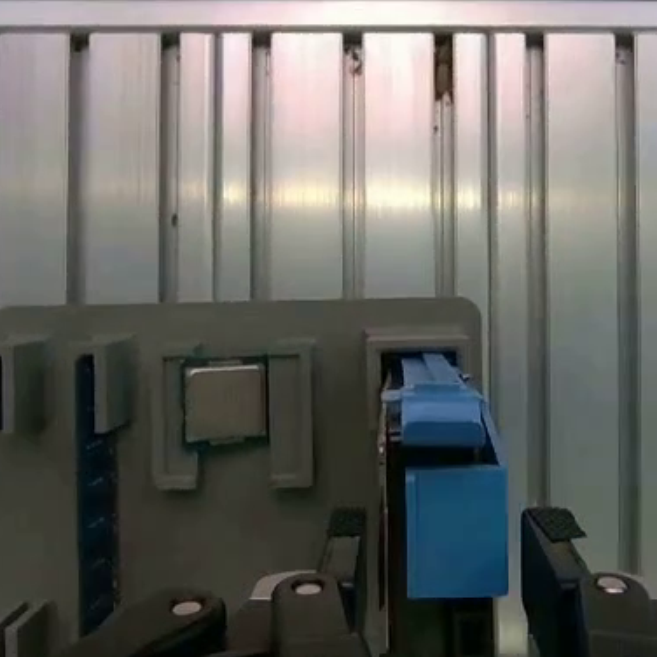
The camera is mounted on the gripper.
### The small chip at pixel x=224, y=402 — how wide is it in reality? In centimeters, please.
3.2 cm

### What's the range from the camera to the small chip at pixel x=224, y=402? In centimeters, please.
28.1 cm

